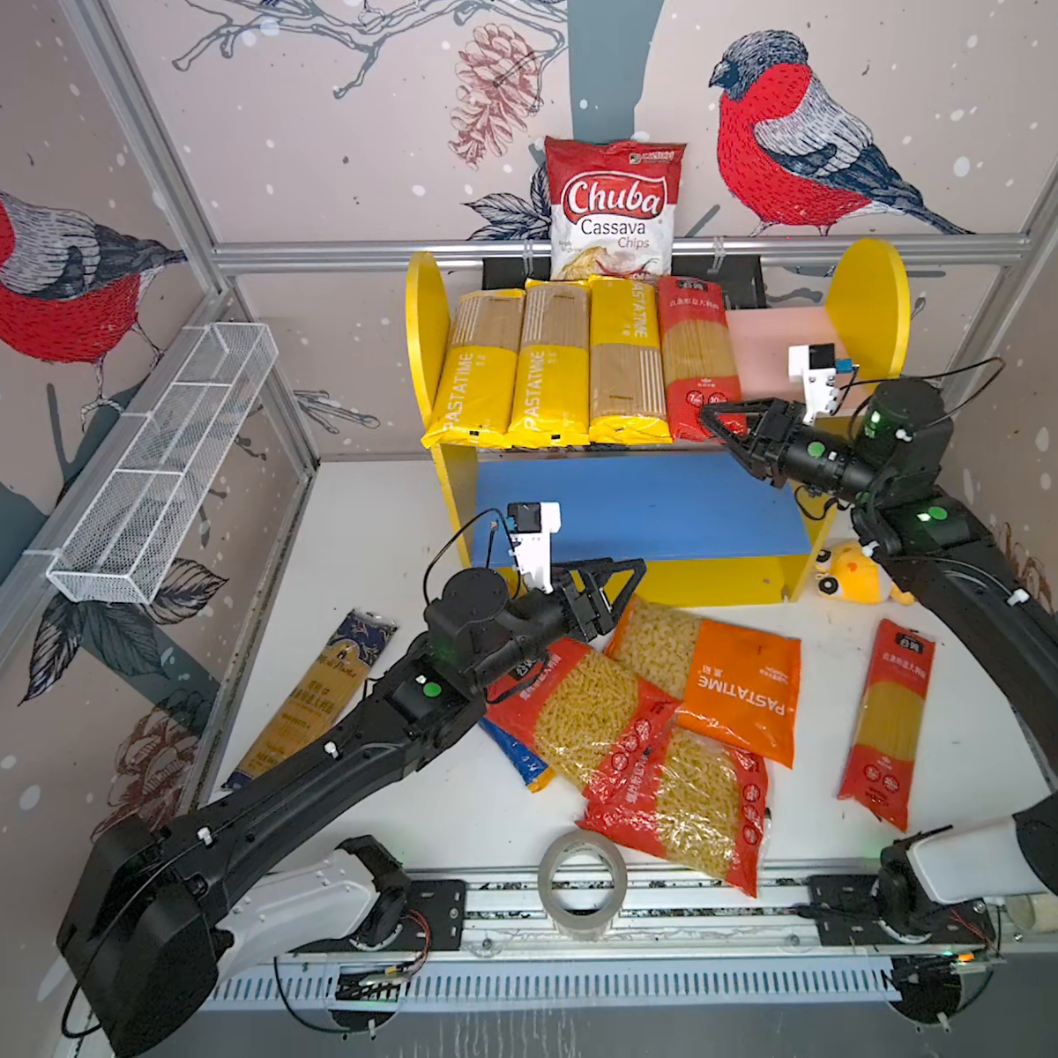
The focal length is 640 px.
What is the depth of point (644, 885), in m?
0.777
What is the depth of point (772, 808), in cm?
82.1
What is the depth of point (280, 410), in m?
1.159
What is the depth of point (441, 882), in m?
0.766
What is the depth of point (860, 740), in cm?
86.3
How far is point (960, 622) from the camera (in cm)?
51.9
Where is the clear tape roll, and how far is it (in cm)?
(592, 838), 76.4 cm
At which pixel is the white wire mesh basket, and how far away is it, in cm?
(201, 410), 86.9 cm
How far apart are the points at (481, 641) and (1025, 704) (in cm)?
42.3
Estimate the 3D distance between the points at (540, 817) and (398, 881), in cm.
21.4
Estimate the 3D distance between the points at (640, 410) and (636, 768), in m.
0.448
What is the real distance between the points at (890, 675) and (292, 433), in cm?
109.4
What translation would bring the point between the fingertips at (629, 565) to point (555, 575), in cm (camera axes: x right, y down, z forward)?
-7.8, 0.5, -5.3
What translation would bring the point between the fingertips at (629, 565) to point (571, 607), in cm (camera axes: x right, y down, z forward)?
-6.1, 3.3, -8.5
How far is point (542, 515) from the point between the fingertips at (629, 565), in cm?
11.9
